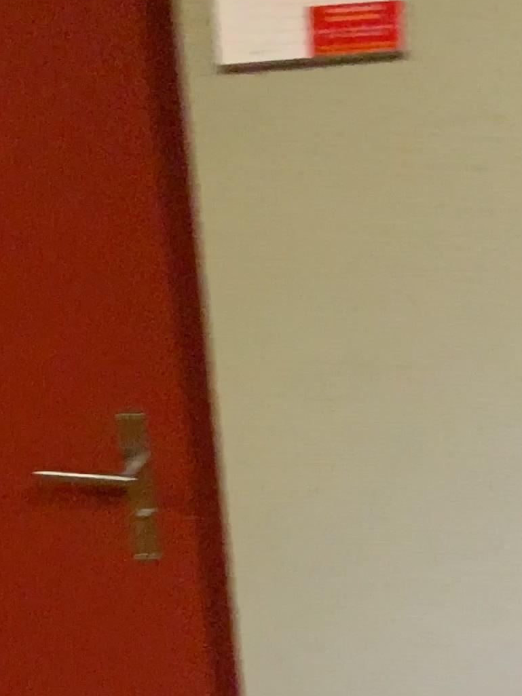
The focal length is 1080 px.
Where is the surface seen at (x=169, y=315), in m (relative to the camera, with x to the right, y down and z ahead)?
(-0.12, -0.04, 1.41)

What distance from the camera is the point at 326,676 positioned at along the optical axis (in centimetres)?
147

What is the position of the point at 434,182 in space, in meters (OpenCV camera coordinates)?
(0.20, -0.19, 1.27)

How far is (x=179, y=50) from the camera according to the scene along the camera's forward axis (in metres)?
1.33

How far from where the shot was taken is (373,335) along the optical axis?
4.37 feet

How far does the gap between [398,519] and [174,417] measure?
326mm

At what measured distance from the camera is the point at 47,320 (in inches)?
56.8

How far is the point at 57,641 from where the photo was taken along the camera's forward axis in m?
1.58

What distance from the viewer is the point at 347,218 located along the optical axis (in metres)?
1.30

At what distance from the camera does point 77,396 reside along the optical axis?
1.46 meters

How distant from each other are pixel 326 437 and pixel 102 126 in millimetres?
476

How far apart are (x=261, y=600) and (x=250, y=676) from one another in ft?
0.43

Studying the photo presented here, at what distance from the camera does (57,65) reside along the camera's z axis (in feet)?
4.43

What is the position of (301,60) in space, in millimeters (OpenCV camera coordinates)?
(46, -324, 1260)

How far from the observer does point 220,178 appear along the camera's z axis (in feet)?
4.36
